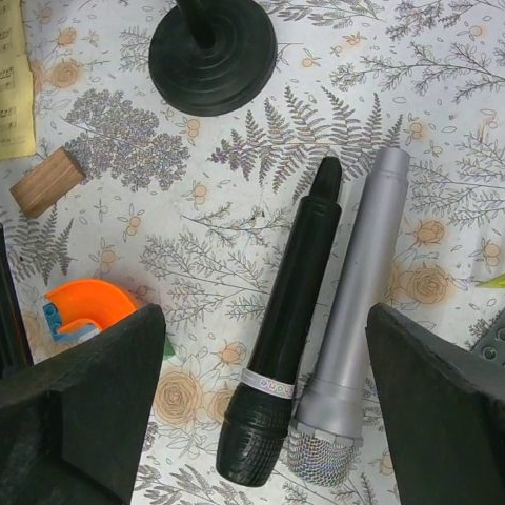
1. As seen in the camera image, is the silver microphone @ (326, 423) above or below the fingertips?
Below.
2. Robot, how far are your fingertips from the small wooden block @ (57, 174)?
30.7 cm.
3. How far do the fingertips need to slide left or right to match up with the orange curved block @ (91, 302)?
Left: 13.0 cm.
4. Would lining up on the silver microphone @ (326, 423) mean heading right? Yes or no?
Yes.
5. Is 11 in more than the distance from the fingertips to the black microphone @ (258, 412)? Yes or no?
Yes.
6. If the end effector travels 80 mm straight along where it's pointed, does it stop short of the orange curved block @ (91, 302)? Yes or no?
Yes.
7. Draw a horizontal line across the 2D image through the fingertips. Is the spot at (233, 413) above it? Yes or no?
No.
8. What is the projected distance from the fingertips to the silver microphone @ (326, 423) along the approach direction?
2.1 cm.
